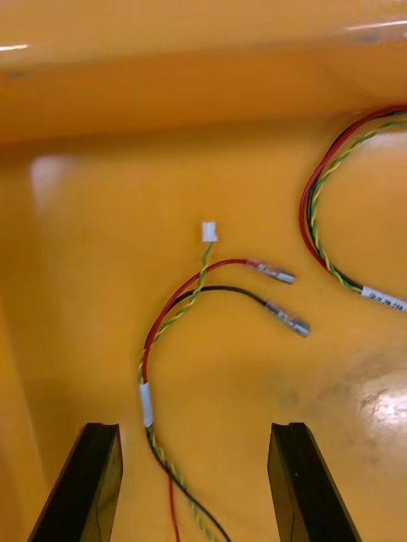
Input: The spot at pixel <335, 52> and the spot at pixel <241, 513>: which is further from the camera?
Output: the spot at pixel <241, 513>
Input: Let me know the depth of the spot at pixel <280, 60>. In inches, please. Roughly is fine.
Output: 3 inches
Input: Find the depth of the spot at pixel <42, 15>. In inches, please. Roughly is fine.
Output: 3 inches
Input: Give the 3D distance separating the spot at pixel <52, 45> and the spot at pixel <94, 438>. In inches, please. Roughly is fine.
Output: 4 inches
Input: I'd like the distance from the camera to the spot at pixel <52, 45>. In inches, please. Roughly is fine.
Output: 3 inches
Input: Is the spot at pixel <94, 438> in front of the spot at pixel <145, 537>, as seen from the camera?
Output: yep
